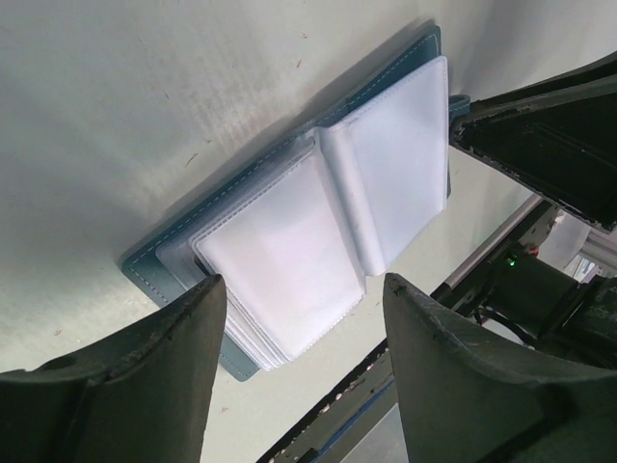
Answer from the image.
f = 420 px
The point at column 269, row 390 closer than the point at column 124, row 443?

No.

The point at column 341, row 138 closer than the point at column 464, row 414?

No.

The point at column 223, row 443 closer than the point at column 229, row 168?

No.

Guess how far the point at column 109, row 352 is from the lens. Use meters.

0.079 meters.

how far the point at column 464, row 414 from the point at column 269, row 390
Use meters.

0.189 meters.

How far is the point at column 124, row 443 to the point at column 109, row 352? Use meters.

0.018 meters.

